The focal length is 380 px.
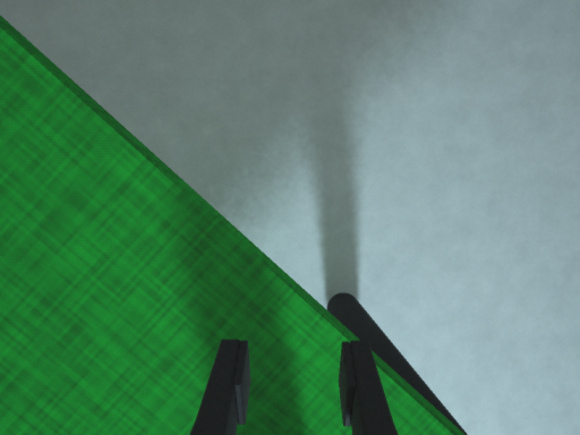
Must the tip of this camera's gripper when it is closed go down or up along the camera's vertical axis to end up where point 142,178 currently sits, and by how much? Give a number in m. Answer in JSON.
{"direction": "up", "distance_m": 0.072}

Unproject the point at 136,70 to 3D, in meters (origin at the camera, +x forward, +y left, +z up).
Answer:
(0.962, 0.389, 0.372)

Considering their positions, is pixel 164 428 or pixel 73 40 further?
pixel 73 40

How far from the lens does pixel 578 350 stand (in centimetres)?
109.8

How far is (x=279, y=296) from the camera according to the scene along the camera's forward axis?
0.257m

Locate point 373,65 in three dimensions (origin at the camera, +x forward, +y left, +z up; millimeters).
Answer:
(999, -219, 401)

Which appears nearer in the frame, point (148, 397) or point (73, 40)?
point (148, 397)

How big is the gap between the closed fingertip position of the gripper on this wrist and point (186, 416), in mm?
176

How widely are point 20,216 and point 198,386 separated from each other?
160 millimetres

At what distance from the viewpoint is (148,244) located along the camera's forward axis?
248 mm

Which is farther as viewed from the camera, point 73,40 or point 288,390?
point 73,40

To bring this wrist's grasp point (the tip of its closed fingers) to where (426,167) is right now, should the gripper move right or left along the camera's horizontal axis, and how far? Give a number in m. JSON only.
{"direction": "right", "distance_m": 0.369}

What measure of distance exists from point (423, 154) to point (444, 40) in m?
0.305

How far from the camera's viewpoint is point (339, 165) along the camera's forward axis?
3.324 ft

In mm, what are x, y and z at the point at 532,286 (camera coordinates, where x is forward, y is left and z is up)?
(1074, -688, -194)

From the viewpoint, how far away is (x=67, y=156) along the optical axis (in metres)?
0.241

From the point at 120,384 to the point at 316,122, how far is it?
2.788 ft

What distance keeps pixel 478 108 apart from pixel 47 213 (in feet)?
3.505

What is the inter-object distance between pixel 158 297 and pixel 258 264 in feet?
0.230

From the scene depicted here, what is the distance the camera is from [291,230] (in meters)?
1.018

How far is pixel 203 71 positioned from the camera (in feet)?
3.191

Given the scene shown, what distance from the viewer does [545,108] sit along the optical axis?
1.037m

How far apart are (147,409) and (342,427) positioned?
0.442ft

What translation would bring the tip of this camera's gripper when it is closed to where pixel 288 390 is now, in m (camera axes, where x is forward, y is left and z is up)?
(0.137, 0.003, -0.072)

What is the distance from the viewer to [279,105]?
3.252 ft
